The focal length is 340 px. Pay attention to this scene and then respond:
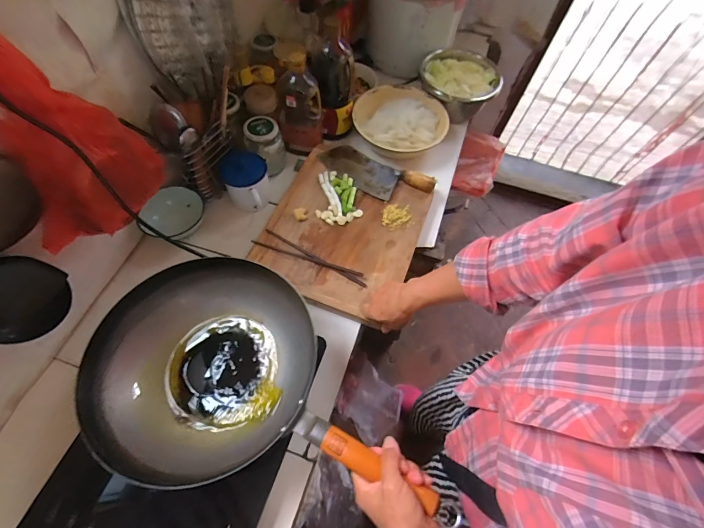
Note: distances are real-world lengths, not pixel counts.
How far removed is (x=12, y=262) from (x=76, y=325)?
211 millimetres

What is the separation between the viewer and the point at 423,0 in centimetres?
87.5

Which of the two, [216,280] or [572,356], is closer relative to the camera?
[572,356]

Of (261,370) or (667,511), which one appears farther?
(261,370)

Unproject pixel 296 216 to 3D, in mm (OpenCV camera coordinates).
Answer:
(-119, -103, 742)

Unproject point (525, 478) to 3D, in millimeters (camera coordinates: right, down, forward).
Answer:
(134, 165, 265)

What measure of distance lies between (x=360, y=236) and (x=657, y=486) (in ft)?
1.916

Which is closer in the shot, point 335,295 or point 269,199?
point 335,295

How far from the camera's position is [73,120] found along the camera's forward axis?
1.469ft

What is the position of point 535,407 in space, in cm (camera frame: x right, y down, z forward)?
(14.4, 11.3, 27.0)

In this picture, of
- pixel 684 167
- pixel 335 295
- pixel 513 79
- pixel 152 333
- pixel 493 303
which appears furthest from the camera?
pixel 513 79

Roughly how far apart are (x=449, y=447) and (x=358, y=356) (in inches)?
32.32

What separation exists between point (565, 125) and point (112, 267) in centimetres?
219.0

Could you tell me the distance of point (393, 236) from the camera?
73.0 cm

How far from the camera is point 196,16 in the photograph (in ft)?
2.194

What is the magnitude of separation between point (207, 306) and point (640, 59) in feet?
9.124

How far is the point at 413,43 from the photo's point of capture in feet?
3.359

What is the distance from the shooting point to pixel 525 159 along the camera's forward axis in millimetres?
2010

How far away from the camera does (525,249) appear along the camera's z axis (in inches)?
14.47

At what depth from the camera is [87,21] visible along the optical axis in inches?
21.96

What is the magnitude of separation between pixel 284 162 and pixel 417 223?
0.375 m

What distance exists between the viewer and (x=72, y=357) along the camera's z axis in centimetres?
62.6

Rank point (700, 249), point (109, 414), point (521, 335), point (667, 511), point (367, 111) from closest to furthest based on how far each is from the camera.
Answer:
point (667, 511)
point (700, 249)
point (521, 335)
point (109, 414)
point (367, 111)
